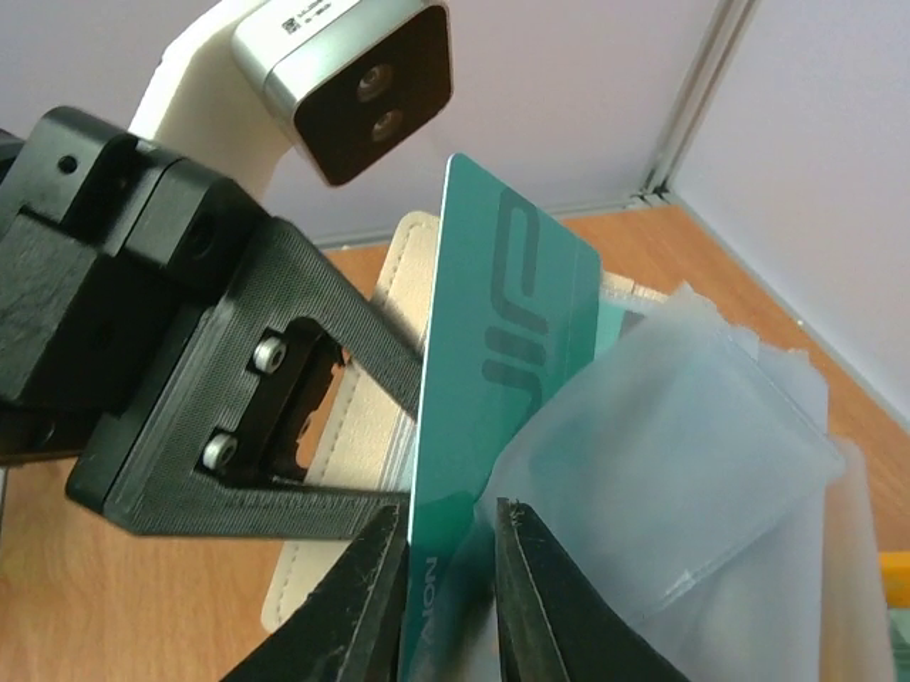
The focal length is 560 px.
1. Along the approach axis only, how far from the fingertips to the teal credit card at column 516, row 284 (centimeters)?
3.1 centimeters
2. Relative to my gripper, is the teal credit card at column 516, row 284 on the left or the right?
Right
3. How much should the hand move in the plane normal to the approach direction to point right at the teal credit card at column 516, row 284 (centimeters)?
Right: 1.2 centimeters, then up: 3.4 centimeters
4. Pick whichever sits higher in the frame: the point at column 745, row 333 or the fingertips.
The point at column 745, row 333
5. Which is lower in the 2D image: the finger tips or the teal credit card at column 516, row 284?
The finger tips
